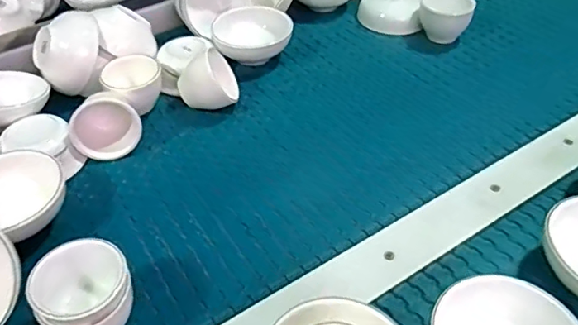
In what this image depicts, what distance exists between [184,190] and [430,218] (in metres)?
0.268

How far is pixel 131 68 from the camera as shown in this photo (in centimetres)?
70.0

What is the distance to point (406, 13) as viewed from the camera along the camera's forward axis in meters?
0.837

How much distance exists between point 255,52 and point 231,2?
0.122 meters

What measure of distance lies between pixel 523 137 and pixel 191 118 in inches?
16.22

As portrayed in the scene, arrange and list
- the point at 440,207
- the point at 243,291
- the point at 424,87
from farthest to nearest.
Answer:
the point at 424,87
the point at 440,207
the point at 243,291

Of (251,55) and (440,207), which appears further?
(251,55)

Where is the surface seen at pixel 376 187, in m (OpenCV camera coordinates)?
(0.098, 0.026, 0.627)

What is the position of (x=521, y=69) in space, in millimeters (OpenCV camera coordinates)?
(327, -134, 775)

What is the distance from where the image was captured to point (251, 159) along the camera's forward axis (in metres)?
0.659

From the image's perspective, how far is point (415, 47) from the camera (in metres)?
0.817

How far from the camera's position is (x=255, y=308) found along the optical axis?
507 mm

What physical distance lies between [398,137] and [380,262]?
0.199 metres

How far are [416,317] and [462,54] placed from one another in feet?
1.444

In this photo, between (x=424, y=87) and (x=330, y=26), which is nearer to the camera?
(x=424, y=87)

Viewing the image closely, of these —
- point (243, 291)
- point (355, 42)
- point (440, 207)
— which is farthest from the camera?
point (355, 42)

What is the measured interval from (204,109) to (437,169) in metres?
0.298

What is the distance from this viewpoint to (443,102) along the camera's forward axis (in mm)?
723

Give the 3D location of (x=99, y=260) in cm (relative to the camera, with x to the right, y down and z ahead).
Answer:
(-16.9, 8.6, 48.5)

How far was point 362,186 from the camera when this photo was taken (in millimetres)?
629

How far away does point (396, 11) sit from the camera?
2.768 feet

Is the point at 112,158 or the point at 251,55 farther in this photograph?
the point at 251,55

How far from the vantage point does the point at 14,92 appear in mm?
686
